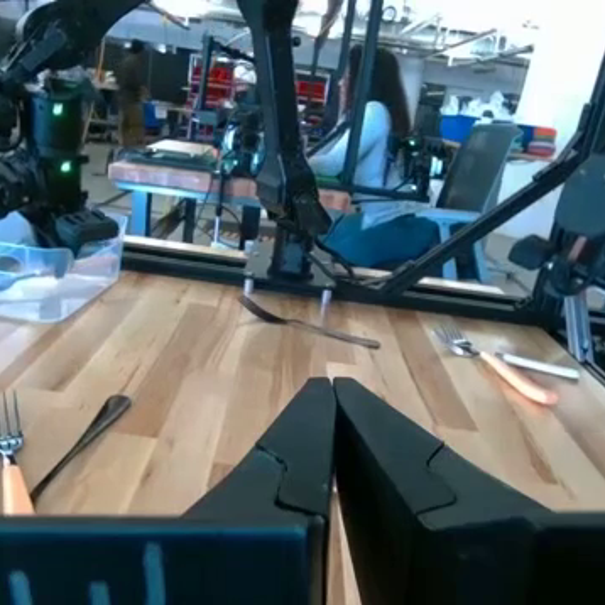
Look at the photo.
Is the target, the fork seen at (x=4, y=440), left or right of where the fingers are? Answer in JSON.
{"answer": "left"}
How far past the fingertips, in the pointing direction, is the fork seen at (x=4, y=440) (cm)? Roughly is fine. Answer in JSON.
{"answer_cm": 23}
